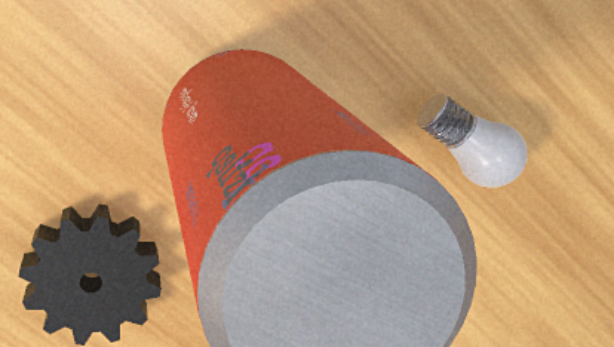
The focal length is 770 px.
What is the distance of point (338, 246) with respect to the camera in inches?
5.42

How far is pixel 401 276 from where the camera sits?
0.467 ft

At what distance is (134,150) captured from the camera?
0.851 ft

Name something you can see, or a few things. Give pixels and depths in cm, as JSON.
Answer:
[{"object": "gear", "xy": [91, 294], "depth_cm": 25.7}, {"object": "can", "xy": [310, 238], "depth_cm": 13.6}, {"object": "bulb", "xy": [475, 141], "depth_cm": 26.6}]

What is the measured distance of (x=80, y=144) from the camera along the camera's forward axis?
255 millimetres

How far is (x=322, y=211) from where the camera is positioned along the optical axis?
13.5 centimetres

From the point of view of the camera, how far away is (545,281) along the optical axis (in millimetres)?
312
